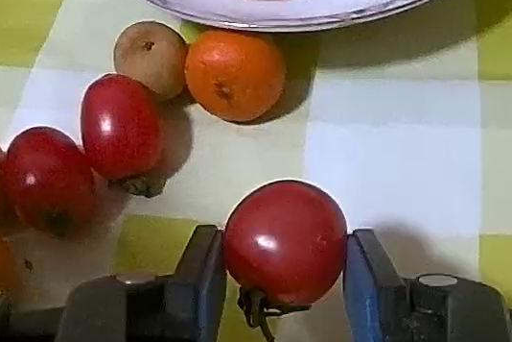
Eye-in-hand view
### Test: the tomato width greater than 0.011 metres? (yes/no)
Yes.

